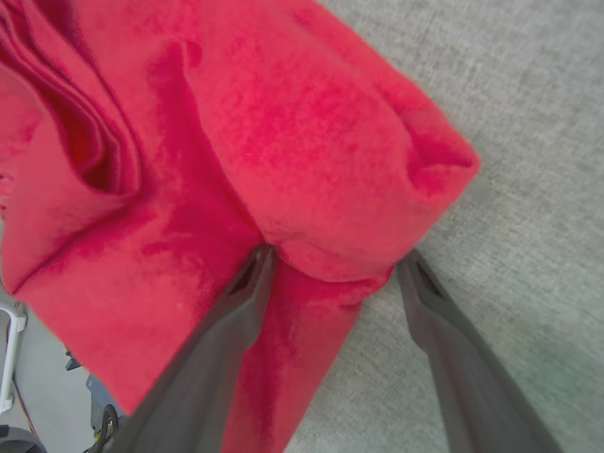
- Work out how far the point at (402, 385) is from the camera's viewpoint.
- 8.7 centimetres.
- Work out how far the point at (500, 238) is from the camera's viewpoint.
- 6.7 centimetres.
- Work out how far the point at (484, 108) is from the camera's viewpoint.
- 6.4 centimetres.
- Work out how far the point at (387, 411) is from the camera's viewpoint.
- 9.2 centimetres.
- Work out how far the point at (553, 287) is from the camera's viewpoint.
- 6.5 centimetres.
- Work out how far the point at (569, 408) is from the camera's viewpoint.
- 6.8 centimetres.
